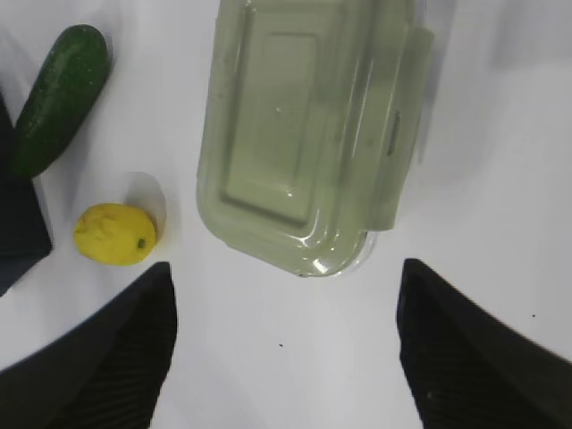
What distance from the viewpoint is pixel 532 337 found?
0.649 feet

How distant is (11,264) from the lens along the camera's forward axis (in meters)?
0.406

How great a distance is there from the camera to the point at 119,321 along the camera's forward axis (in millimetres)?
86

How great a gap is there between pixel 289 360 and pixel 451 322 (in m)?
0.208

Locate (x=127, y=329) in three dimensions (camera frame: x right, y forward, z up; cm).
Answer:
(-3.2, 8.7, -2.6)

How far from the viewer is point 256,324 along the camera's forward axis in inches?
11.41

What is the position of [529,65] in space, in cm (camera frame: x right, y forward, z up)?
(10.5, 19.1, 5.7)

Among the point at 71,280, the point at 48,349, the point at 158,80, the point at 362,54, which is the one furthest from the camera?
the point at 71,280

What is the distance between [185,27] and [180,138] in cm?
7.7

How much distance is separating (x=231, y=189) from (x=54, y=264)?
0.303 meters

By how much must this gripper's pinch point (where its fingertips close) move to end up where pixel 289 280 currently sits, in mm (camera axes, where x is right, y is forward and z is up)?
(2, 151, -25)

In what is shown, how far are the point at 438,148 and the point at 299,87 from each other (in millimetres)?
77

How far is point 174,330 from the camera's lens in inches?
4.69

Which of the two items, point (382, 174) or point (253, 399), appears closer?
point (382, 174)

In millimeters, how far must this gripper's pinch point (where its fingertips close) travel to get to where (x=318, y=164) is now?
77

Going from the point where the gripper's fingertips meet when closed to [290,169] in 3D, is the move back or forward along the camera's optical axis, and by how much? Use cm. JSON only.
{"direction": "forward", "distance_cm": 7.4}

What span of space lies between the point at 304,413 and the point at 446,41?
226 mm

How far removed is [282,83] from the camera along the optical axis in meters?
0.194

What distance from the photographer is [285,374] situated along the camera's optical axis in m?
0.279

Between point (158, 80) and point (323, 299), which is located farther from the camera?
point (158, 80)

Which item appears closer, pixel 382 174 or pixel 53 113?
pixel 382 174

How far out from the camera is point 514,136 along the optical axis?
19.6 cm

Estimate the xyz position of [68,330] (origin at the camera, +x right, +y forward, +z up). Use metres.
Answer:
(-0.212, 0.428, -0.128)

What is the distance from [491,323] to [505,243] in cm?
13.0

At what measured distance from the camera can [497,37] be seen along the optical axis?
0.648 feet

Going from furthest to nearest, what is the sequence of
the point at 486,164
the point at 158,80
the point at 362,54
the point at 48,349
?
the point at 158,80
the point at 486,164
the point at 362,54
the point at 48,349

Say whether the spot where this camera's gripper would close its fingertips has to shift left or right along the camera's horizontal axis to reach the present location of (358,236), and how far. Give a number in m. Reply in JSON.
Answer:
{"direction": "right", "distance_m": 0.031}
